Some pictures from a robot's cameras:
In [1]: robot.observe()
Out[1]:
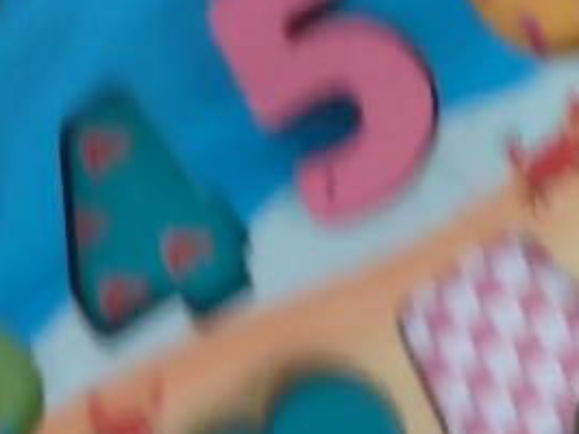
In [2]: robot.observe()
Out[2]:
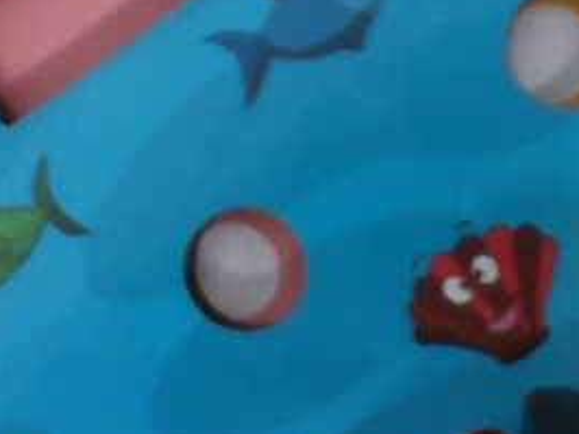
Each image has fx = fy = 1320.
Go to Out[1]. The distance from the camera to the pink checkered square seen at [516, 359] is 20.8 cm.
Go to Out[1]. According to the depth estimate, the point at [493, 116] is 20.7 cm from the camera.
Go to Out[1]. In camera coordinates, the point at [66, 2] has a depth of 21.4 cm.
